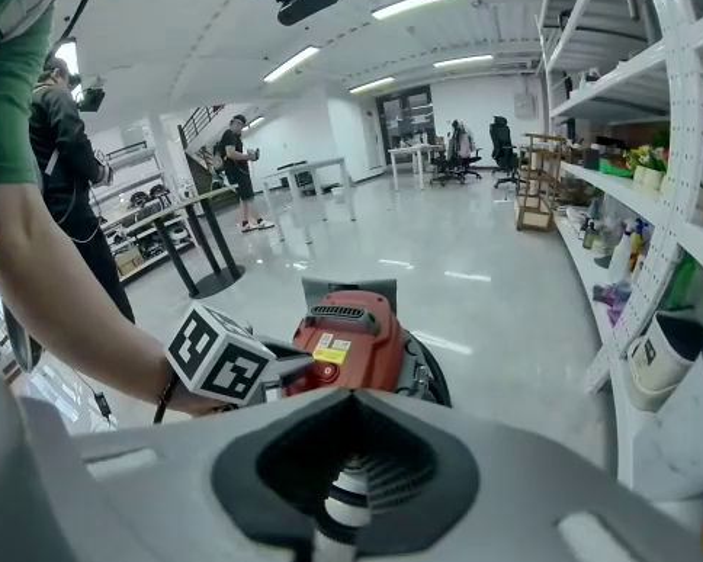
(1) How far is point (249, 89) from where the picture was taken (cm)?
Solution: The distance between the lens and point (249, 89) is 338.5 cm.
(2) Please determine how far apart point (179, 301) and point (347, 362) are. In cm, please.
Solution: The actual distance between point (179, 301) and point (347, 362) is close to 202.3 cm.
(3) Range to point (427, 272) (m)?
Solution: Point (427, 272) has a depth from the camera of 1.326 m.
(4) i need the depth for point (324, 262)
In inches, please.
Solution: In camera coordinates, point (324, 262) has a depth of 68.4 in.
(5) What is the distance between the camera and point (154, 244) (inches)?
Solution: Seen from the camera, point (154, 244) lies at a depth of 114.6 in.
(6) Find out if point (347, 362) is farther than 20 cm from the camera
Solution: yes
